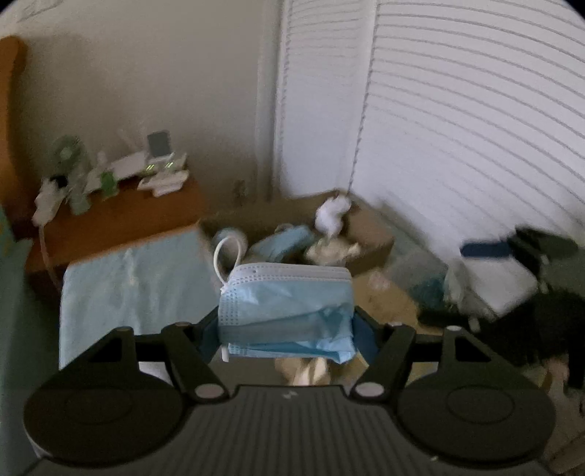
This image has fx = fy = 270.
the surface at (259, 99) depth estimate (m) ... 0.855
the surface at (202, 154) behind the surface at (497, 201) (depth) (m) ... 0.588
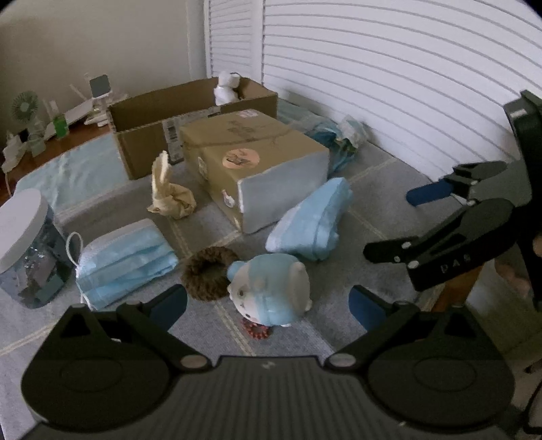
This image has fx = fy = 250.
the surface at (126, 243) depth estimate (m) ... 0.176
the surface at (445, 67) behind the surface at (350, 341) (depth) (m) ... 0.054
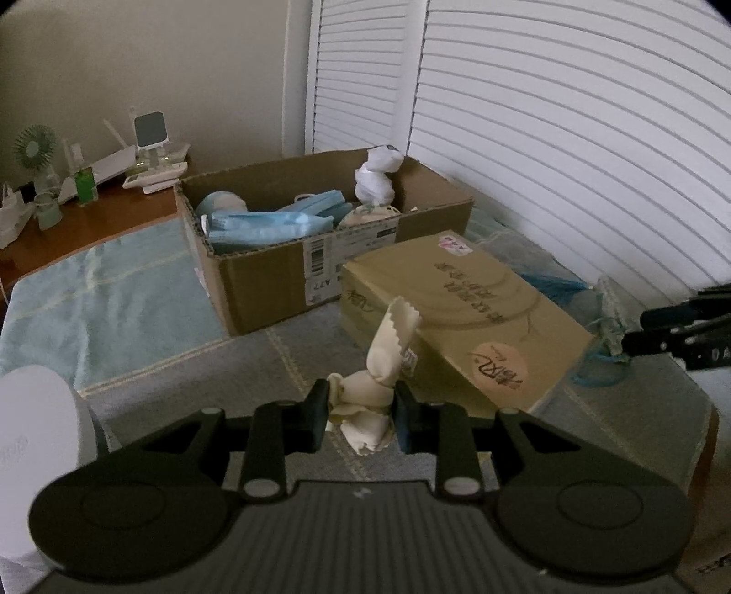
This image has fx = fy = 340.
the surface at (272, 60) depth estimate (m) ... 0.700
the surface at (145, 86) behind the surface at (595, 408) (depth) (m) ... 0.364
